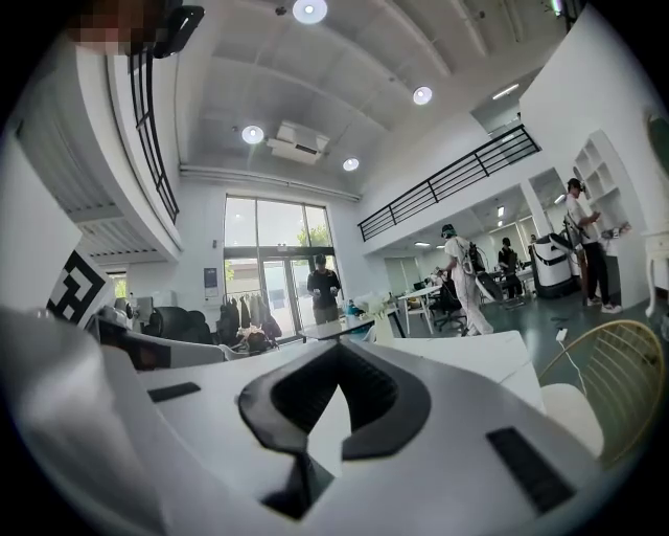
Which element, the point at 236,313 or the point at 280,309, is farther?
the point at 280,309

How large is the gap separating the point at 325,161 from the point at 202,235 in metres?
4.688

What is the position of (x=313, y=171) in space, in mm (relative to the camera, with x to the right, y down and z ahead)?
(-941, -3473, 5335)

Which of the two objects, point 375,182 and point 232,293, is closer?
point 232,293

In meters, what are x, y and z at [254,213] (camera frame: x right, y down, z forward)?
(-2.461, -1.513, 4.198)

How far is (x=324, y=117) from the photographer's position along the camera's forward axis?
355.9 cm

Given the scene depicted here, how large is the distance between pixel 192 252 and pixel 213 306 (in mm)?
1333

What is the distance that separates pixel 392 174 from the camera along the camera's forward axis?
4.675 metres

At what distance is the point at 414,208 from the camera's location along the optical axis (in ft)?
13.869

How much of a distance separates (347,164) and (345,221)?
2.033m

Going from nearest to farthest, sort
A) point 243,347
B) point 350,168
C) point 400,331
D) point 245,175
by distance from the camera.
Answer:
1. point 400,331
2. point 243,347
3. point 245,175
4. point 350,168

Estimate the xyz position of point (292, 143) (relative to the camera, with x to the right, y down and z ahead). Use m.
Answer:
(-1.211, -3.162, 3.463)

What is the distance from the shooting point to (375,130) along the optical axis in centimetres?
424.8

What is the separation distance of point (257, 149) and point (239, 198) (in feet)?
5.352

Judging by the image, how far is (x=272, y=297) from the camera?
3.928 metres

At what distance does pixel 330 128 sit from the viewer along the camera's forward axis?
12.953ft

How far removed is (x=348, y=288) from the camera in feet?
16.755

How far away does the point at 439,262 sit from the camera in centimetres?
646.7

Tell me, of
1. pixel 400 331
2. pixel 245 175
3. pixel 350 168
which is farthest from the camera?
pixel 350 168

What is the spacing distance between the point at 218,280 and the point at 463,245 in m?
4.558

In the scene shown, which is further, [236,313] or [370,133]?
[370,133]

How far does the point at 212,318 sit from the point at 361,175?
6644 mm

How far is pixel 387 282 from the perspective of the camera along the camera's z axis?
6.204 m
